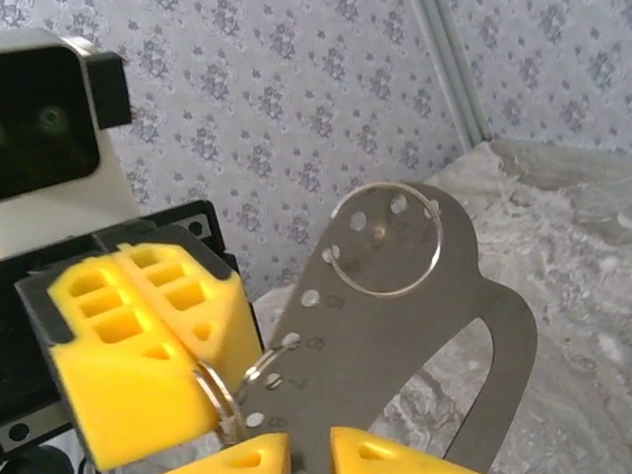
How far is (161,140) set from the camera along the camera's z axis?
0.710 metres

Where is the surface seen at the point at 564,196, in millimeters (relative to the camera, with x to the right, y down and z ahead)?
(305, -49, 633)

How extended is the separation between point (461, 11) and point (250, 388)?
0.807 metres

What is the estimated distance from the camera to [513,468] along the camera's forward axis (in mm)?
376

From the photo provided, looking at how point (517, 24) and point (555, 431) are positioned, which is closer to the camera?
point (555, 431)

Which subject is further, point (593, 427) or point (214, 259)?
point (593, 427)

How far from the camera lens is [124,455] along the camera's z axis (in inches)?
4.54

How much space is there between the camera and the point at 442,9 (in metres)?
0.811

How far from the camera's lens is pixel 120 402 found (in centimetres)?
11.2

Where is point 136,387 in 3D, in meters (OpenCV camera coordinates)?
(-0.040, 0.033, 0.110)

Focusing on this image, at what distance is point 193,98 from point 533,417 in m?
0.573

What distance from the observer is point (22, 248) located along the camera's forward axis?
0.161 metres

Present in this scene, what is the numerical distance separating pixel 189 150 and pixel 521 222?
455 mm

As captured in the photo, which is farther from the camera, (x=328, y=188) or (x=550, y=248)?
(x=328, y=188)

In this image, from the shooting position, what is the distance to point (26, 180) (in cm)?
15.2

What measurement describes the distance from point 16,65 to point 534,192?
0.644 m

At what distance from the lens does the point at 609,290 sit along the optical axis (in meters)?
0.477
